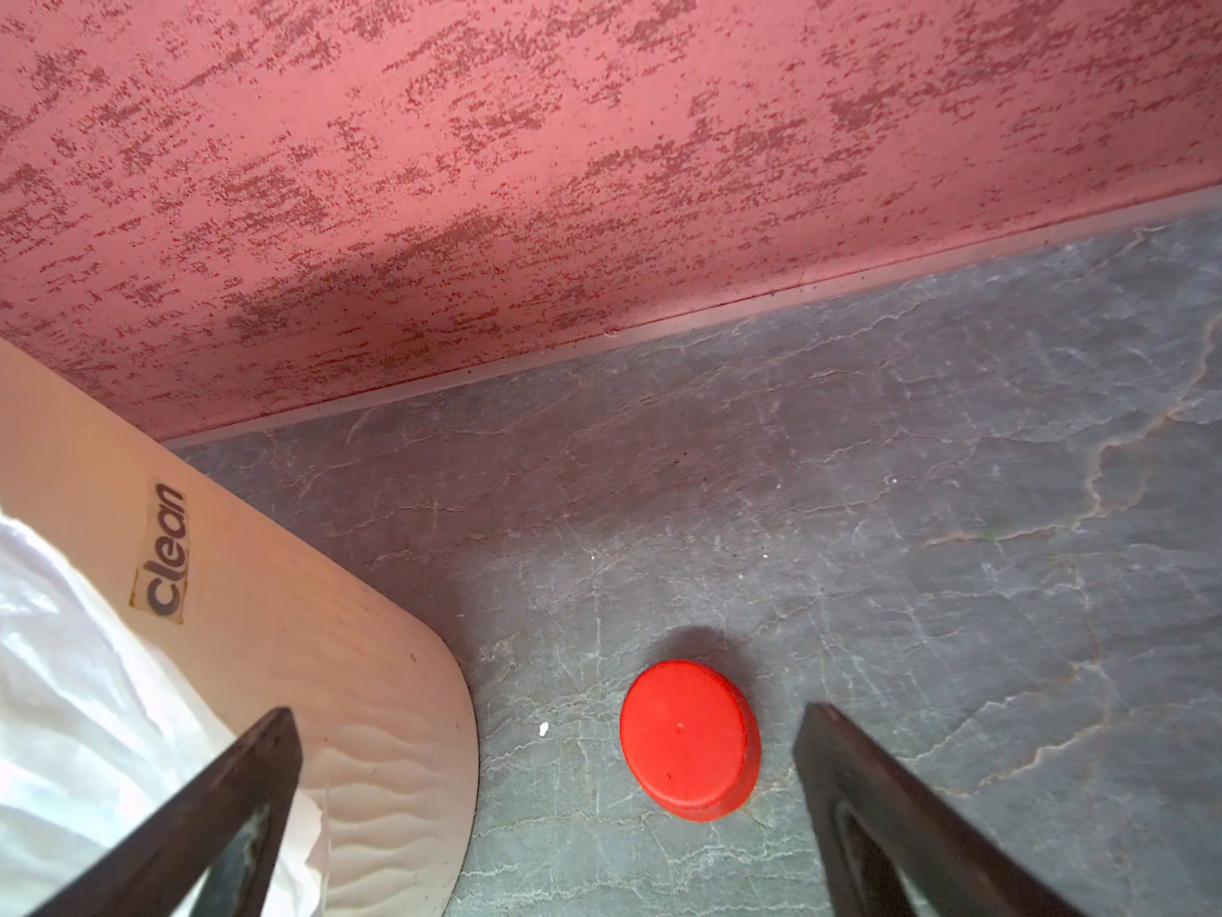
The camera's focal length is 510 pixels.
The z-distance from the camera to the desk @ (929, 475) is 11.8 inches.
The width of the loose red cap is 2.6 inches.
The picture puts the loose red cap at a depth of 10.2 inches.
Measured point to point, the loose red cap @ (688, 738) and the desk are 7.9 inches apart.
